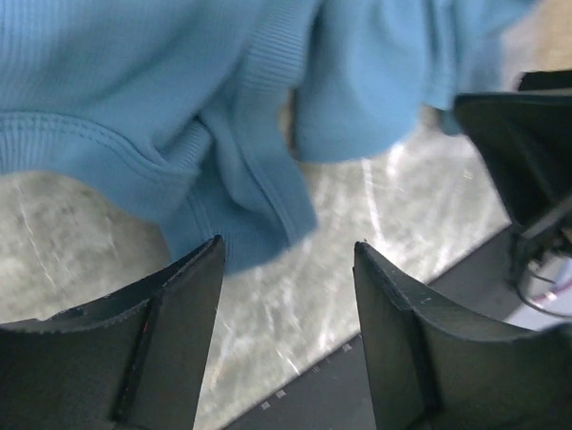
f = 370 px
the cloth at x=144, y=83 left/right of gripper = left
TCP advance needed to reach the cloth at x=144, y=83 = 1.5 cm
